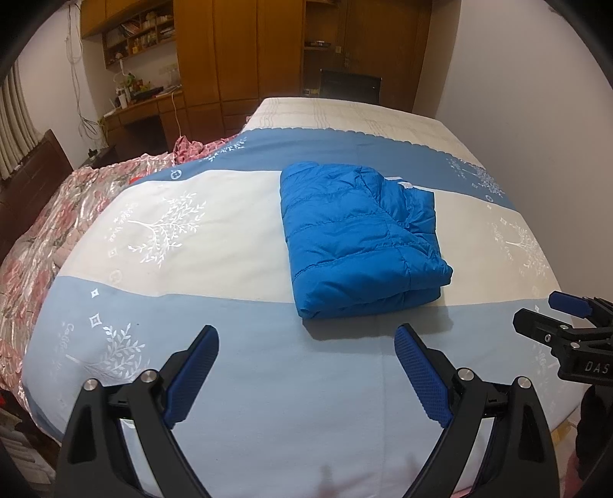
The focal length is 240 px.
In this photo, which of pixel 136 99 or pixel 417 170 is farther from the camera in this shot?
pixel 136 99

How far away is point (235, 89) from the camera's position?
1.61m

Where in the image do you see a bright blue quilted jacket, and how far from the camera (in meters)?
[356,238], 0.308 meters

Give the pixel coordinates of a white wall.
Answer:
[536,95]

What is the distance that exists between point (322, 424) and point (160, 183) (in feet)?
2.12

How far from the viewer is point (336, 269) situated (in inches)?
11.09

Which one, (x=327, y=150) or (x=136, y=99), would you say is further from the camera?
(x=136, y=99)

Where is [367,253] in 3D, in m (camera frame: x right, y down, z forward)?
(0.078, -0.008, 0.290)

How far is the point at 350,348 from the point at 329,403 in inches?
3.20

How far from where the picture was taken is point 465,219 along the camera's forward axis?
48.2 centimetres

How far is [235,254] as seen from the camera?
1.260 ft

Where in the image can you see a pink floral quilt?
(46, 229)

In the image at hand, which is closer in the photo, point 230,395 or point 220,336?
point 230,395

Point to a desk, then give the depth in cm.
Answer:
[141, 107], 156.5 cm

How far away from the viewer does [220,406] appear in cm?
24.2

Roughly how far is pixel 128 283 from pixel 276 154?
1.559ft

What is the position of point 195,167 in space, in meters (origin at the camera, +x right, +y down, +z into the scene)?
(-0.300, -0.251, 0.554)

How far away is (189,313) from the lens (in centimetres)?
31.6

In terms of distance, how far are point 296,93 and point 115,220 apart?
189.5 cm

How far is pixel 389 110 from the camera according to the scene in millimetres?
976

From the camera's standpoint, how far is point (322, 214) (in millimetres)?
348

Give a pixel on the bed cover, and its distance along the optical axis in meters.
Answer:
[267, 383], 0.266 meters
